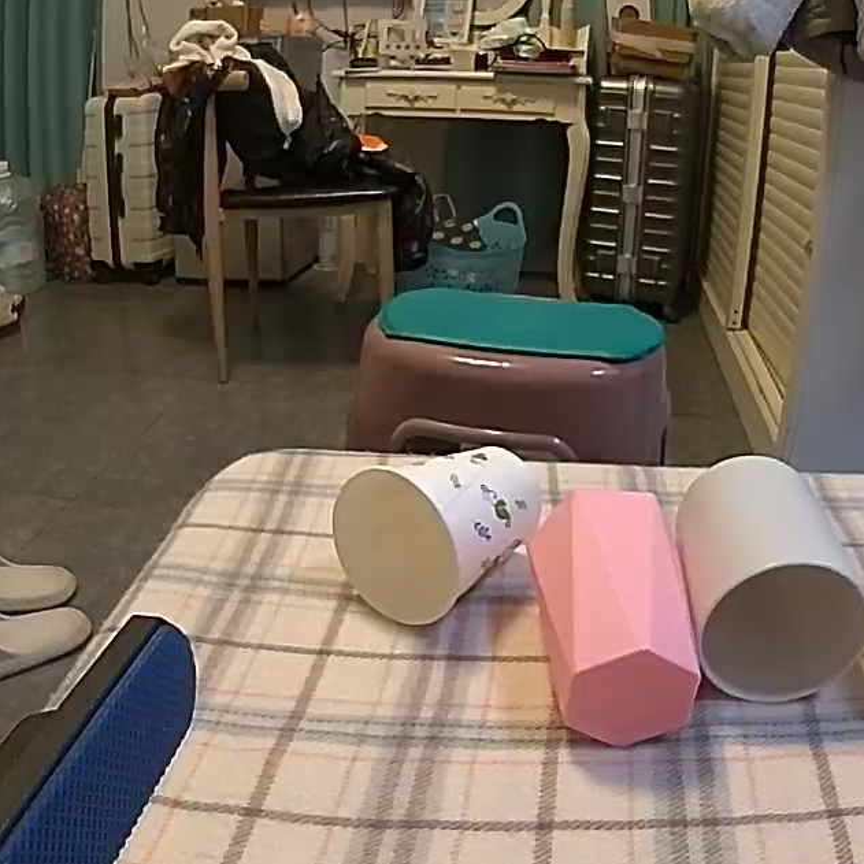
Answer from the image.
Q: To shift the view from the pink faceted cup at (618, 636) toward the plain white cup at (768, 581), should the camera pan right or left?
A: right
Q: If your gaze crosses the photo side to side and lands on the white printed cup at (433, 547) earlier than the pink faceted cup at (618, 636), which edge is it heading toward, right or left?
A: right
Q: Camera's view: is leftward or rightward the way to push the plain white cup at (768, 581) so it ends up touching the white printed cup at (433, 547)?
A: leftward
